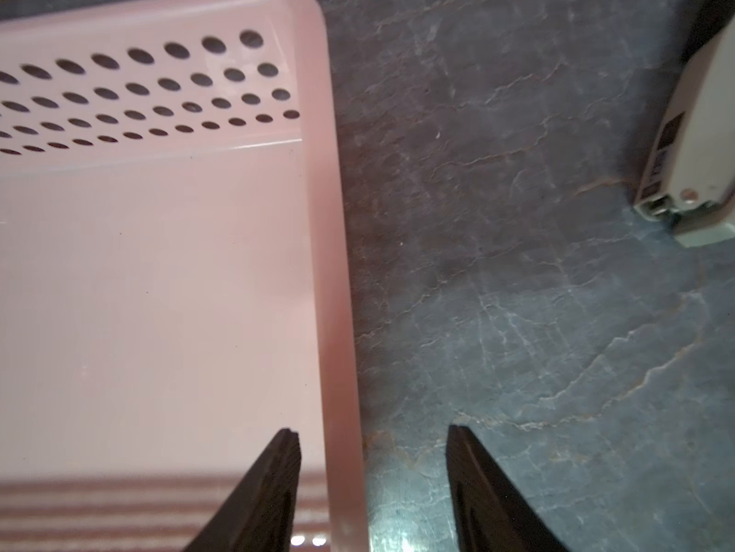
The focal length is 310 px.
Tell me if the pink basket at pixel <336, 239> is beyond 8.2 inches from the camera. nope
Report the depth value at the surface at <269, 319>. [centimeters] 17.6
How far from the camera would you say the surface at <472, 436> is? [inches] 3.5
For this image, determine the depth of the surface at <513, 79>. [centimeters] 17.6
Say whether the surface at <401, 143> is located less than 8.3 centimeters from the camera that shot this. nope
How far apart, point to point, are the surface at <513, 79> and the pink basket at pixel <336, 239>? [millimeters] 157
